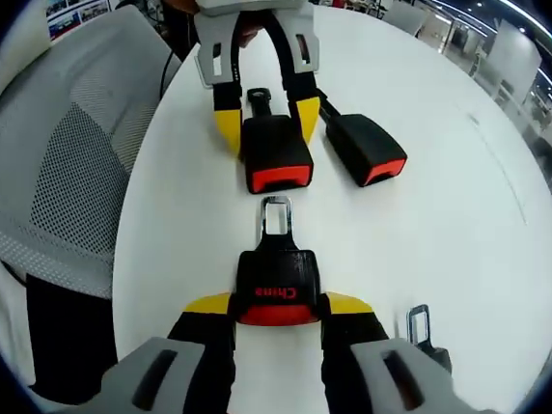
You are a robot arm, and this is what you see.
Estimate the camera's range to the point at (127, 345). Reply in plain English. From where the picture was taken, the point at (127, 345) is about 10.1 cm away.
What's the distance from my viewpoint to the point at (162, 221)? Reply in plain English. The depth at the point at (162, 221) is 15.5 cm.
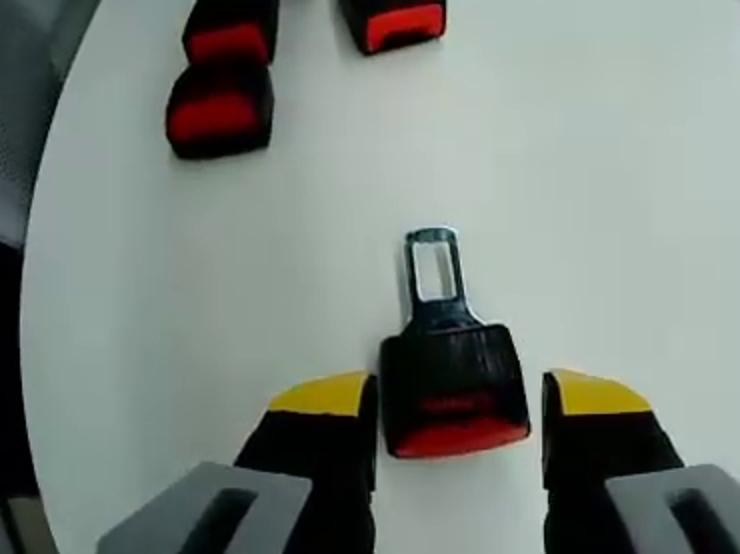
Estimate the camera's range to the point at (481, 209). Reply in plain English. From where the picture was taken, the point at (481, 209) is about 18.8 cm away.
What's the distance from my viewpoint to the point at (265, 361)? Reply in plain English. The depth at the point at (265, 361) is 17.4 cm.
